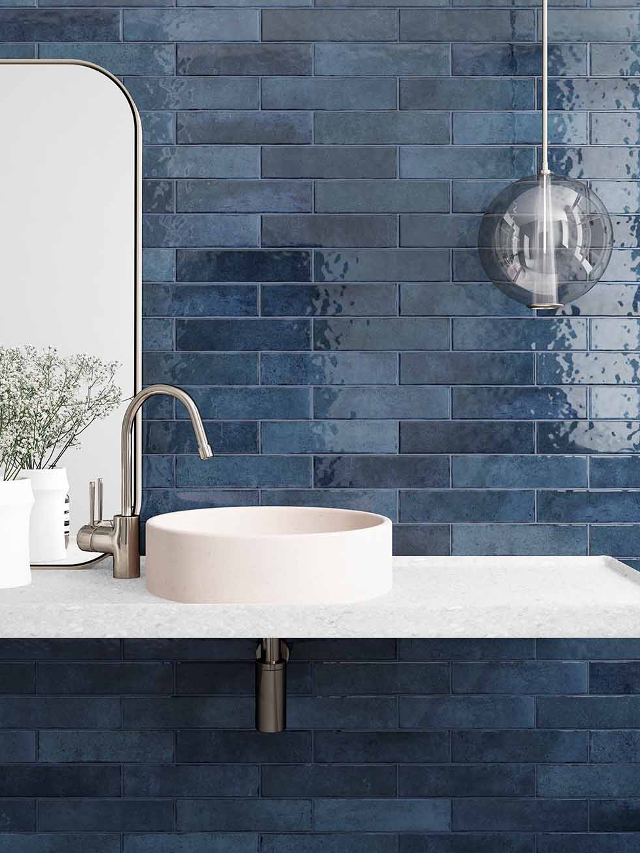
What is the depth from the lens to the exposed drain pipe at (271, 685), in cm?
181.8
